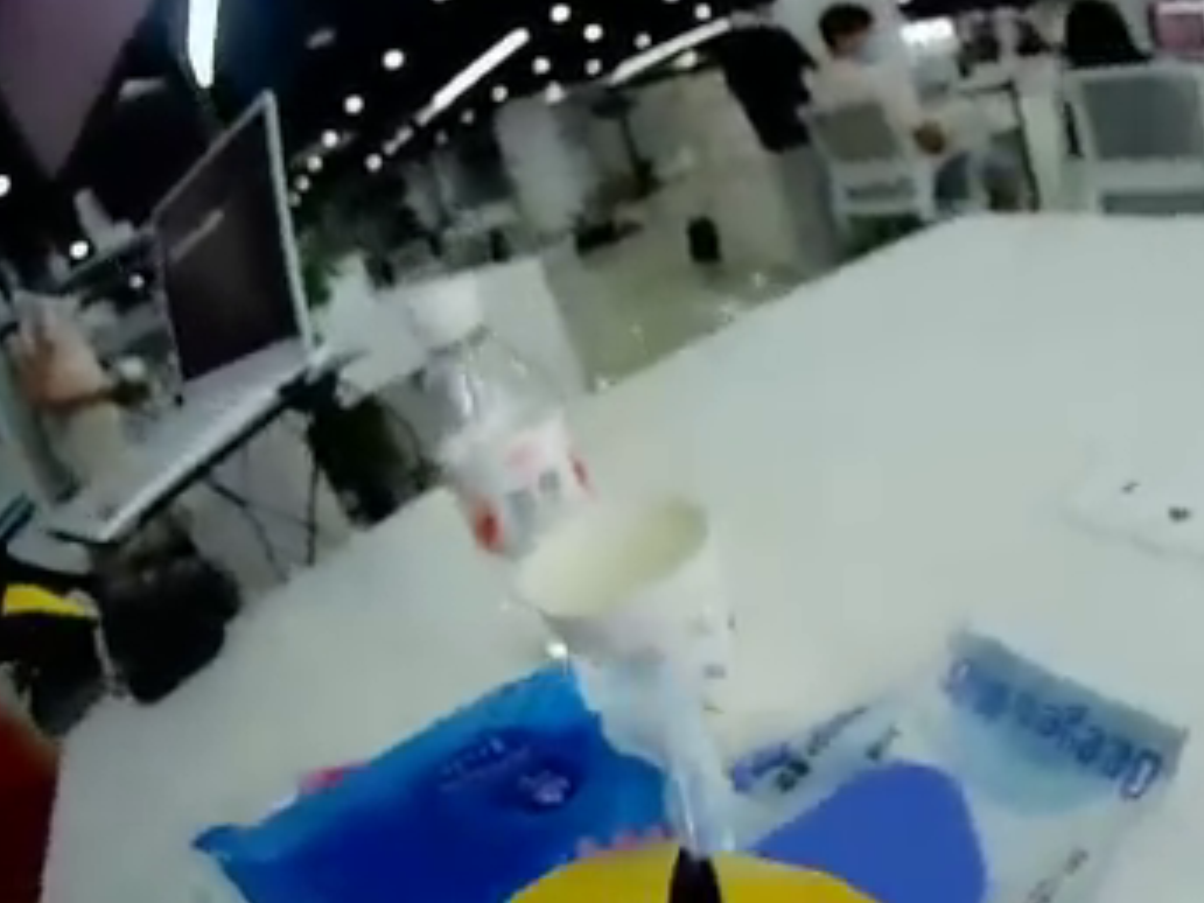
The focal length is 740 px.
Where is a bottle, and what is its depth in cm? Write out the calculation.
Position in the image: (512, 470)
Edge pixels: (435, 433), (558, 392)
Size in the image = sqrt((558 - 435)**2 + (433 - 392)**2) = 130 px
Real size ~ 5.5 cm
Depth = focal length * real size / size in the image = 740 * 5.5 / 130 = 31.3 cm
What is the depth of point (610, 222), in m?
5.092
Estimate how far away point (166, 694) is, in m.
0.438
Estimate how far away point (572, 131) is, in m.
4.762
